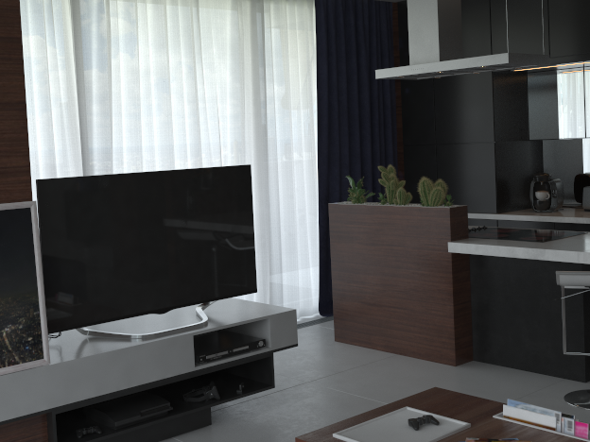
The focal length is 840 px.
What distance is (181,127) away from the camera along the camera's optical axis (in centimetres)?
580

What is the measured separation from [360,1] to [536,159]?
76.8 inches

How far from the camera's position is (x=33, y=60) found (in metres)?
5.11

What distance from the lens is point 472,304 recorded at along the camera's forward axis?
5.17 meters

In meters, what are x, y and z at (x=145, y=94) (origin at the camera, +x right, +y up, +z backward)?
(-1.01, 0.85, -5.60)

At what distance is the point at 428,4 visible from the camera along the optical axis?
5361mm

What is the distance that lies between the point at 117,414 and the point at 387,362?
197 cm

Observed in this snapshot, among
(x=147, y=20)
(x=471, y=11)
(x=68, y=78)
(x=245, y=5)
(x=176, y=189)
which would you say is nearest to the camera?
(x=176, y=189)

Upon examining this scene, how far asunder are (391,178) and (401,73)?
705 mm

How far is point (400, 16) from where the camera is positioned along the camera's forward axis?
7.07 metres

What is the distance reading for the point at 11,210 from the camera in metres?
3.47

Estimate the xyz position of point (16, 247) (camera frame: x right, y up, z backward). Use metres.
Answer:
(-1.17, -0.11, -3.48)

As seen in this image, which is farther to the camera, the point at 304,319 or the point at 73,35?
the point at 304,319

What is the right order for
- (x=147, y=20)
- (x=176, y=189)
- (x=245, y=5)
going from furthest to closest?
1. (x=245, y=5)
2. (x=147, y=20)
3. (x=176, y=189)

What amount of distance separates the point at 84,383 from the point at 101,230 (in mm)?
715

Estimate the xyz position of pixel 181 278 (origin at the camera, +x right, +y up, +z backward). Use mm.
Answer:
(-579, -289, -4248)

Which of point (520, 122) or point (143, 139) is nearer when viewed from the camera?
point (143, 139)

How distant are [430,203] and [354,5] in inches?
93.0

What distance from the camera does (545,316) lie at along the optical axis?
481 cm

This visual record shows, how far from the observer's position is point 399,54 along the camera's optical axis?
712 cm

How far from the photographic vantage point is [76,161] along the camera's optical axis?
5301mm

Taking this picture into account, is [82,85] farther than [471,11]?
No

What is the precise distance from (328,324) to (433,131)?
1853mm
